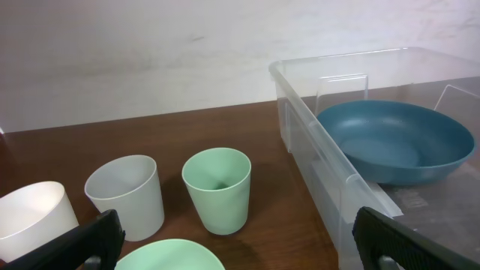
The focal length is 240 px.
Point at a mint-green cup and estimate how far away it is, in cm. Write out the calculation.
Position in the image: (215, 172)
Endpoints: (216, 148), (216, 233)
Span in pixels = 233 - 148 = 85 px
Actual span ≈ 10.1 cm
Distance from the camera = focal length × actual span / span in pixels = 240 × 10.1 / 85 = 28.5 cm
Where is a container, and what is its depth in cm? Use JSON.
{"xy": [417, 76], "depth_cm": 41.5}
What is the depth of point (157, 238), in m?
0.296
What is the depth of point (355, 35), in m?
0.580
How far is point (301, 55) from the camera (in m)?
0.590
